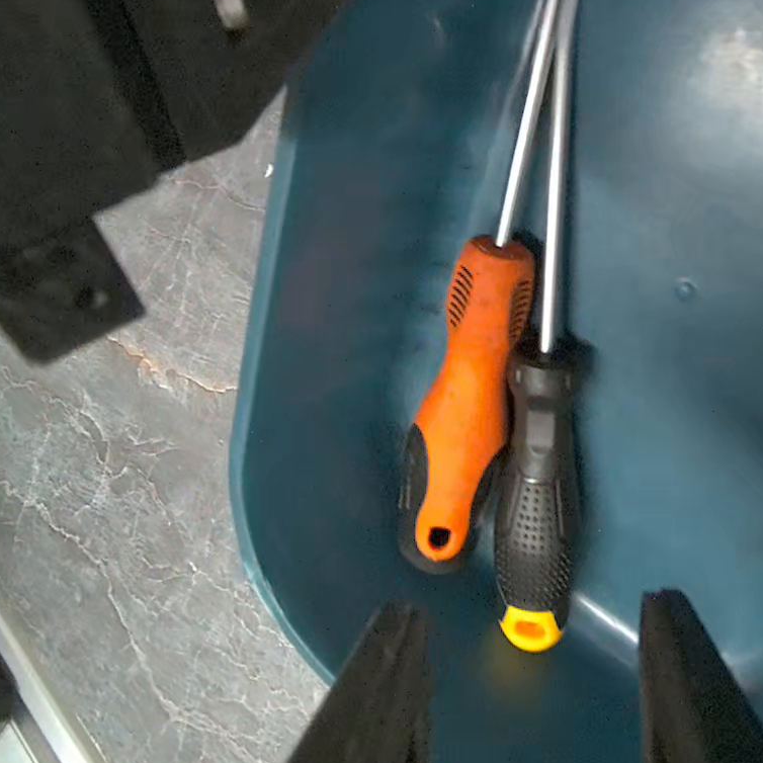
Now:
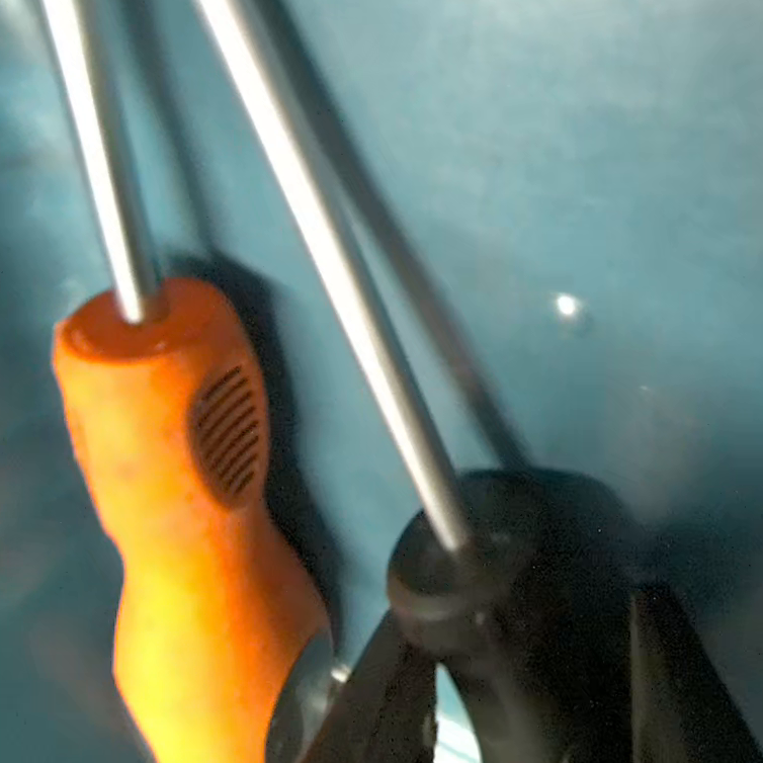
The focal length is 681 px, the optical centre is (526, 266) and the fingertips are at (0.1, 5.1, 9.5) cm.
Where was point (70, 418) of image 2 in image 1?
[466, 276]
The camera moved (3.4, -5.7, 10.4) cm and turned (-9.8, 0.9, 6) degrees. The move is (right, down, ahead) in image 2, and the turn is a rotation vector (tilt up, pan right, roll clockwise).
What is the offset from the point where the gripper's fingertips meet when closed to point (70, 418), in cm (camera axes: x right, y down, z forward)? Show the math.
Same point in image 1: (466, 276)
Lens distortion: small
Without the rotation = (466, 276) rotated by (9.8, -0.9, -6) degrees = (450, 166)
Disparity in x = 450 - 70 = 380 px
Pixels from centre = 450 - 526 = -76 px
Depth = (focal length × move right - pixels from centre × move ahead) / disparity = (681 × 3.4 - (-76) × 10.4) / 380 = (2315.4 - (-790.4)) / 380 = 3105.8 / 380 = 8.2 cm
Right of the camera = (x - centre x) × depth / focal length = (70 - 526) × 8.2 / 681 = -5.5 cm
Down from the camera = (y - centre y) × depth / focal length = (418 - 266) × 8.2 / 681 = 1.8 cm
From the fingertips = (right, down, depth) - fingertips = (-5.5, 1.8, 8.2) - (0.1, 5.1, 9.5) = (-5.6, -3.3, -1.3) cm
Is that point where the fingertips would close? no
